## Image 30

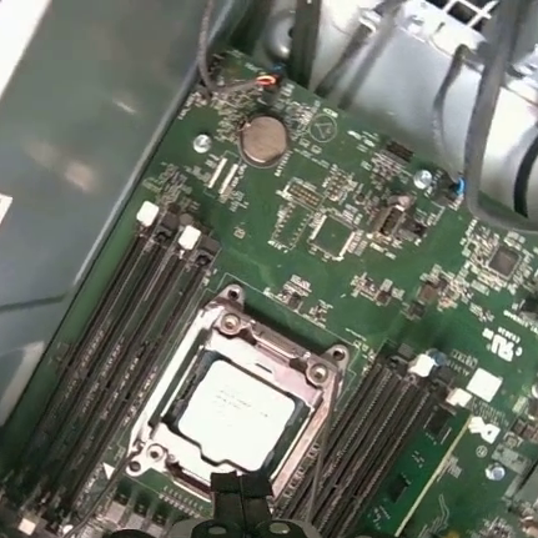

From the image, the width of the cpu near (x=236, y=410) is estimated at 4 centimetres.
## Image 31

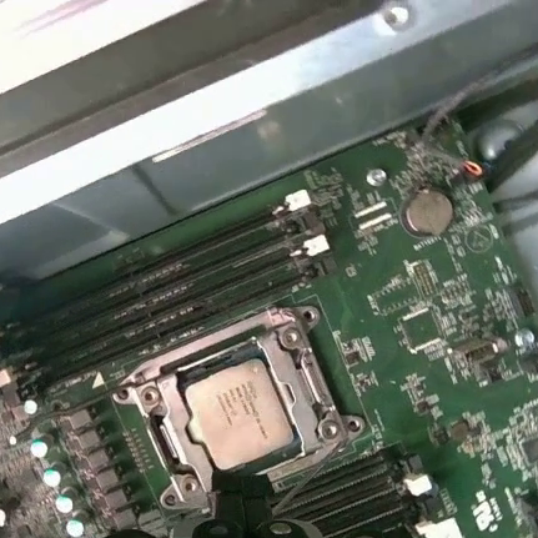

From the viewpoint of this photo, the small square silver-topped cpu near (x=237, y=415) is 23 centimetres away.
